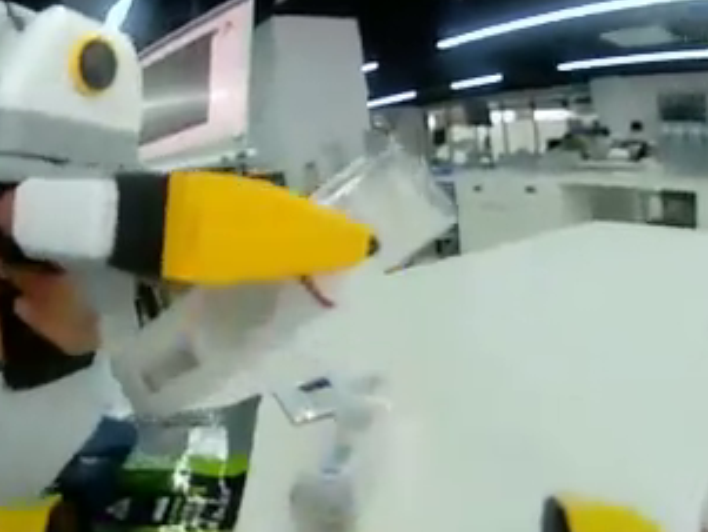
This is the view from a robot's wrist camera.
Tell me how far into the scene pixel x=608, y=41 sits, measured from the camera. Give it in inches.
About 179.8 in.
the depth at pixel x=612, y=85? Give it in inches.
Maybe 193.2 in.
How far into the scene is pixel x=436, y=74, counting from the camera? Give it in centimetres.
Looks like 518.8 cm.
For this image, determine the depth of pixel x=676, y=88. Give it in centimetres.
The depth is 433.0 cm.
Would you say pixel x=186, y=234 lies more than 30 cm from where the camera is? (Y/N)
N
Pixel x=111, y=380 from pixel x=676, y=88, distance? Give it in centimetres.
Around 583.2 cm.
